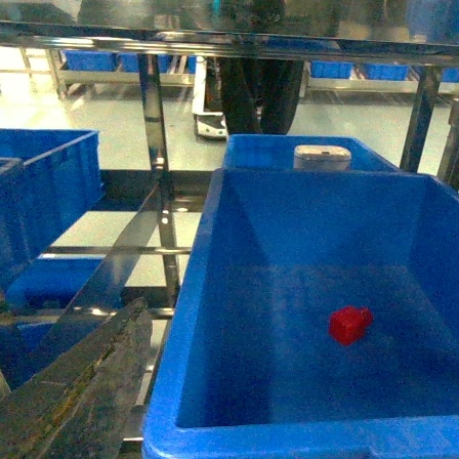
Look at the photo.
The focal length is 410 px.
**Question:** In the approach direction, what's the distance between the fingertips and the red block? (in cm) Roughly is fine. Reply in plain English.
**Answer:** About 32 centimeters along the axis.

**Question:** how much distance between gripper fingers and the deep blue bin at (336, 402)
(in cm) Roughly is fine. Reply in plain English.
**Answer:** Approximately 40 centimeters.

**Question:** What's the vertical misalignment between the gripper heading and the red block, seen in the wrist cam? (in cm) Roughly is fine. Reply in plain English.
**Answer:** Roughly 30 centimeters down.

